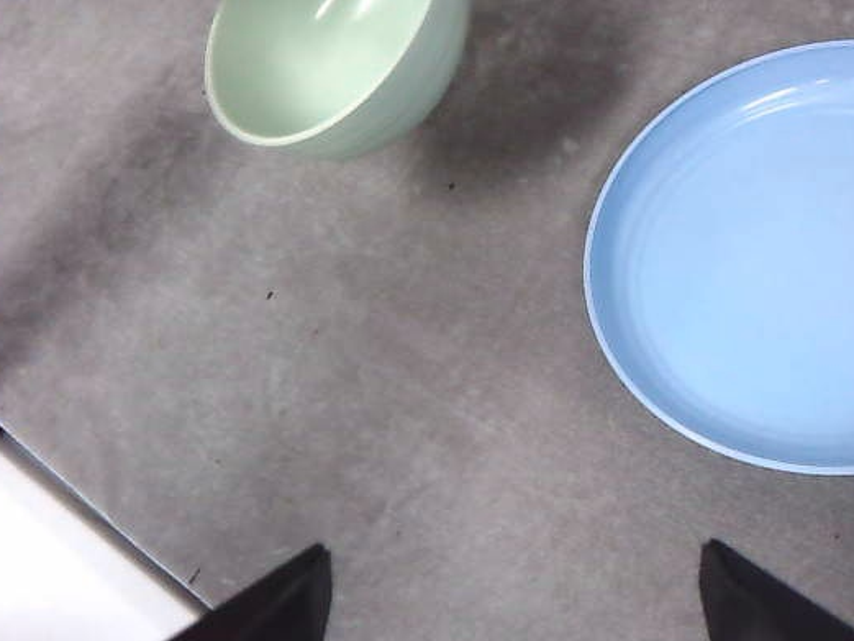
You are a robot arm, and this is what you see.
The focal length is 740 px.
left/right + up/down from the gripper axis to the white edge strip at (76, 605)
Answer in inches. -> left by 9.2 inches; down by 7.0 inches
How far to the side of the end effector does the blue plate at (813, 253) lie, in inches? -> right by 5.2 inches
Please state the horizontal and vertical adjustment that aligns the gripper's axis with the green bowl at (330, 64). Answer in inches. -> left by 3.9 inches; up by 3.6 inches
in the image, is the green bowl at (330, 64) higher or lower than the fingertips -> higher
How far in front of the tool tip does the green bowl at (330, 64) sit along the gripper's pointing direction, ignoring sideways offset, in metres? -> 0.330 metres
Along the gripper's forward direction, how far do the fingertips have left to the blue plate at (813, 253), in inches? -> 8.8 inches
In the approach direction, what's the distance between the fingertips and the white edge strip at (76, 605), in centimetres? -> 22.1 centimetres
